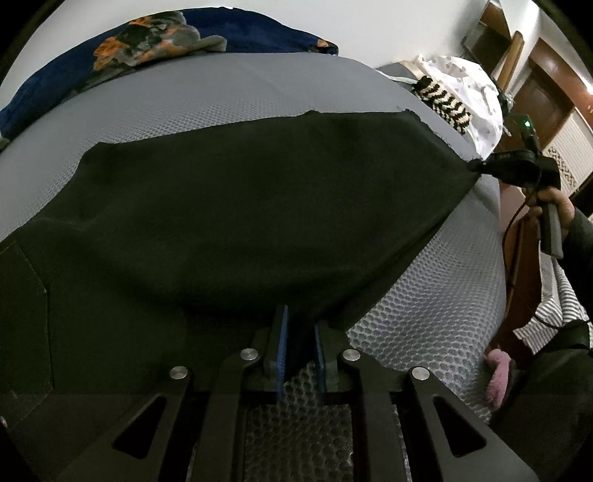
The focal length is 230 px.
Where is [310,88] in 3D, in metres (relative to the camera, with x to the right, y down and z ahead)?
(0.019, -0.266, 0.309)

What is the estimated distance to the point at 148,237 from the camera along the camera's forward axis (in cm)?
11.9

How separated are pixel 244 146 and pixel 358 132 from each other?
0.14 metres

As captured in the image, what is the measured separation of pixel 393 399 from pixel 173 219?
5.91 inches

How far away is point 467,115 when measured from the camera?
0.62 m

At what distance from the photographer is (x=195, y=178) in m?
0.15

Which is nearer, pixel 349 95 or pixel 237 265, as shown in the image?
pixel 237 265

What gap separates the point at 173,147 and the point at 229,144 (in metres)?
0.05

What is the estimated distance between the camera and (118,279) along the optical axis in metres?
0.10

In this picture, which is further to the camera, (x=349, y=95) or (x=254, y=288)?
(x=349, y=95)

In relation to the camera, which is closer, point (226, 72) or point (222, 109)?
point (222, 109)

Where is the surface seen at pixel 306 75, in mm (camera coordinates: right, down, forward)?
(16, -332, 342)

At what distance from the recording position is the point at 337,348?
8.1 cm

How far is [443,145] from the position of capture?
0.34 meters

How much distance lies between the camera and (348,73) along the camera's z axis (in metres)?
0.42

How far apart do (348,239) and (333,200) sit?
3.7cm

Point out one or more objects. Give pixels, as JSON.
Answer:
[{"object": "pink cloth", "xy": [497, 377]}, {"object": "blue floral pillow", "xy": [148, 40]}, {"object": "grey mesh mattress", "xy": [222, 96]}]

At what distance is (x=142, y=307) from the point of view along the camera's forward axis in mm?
101
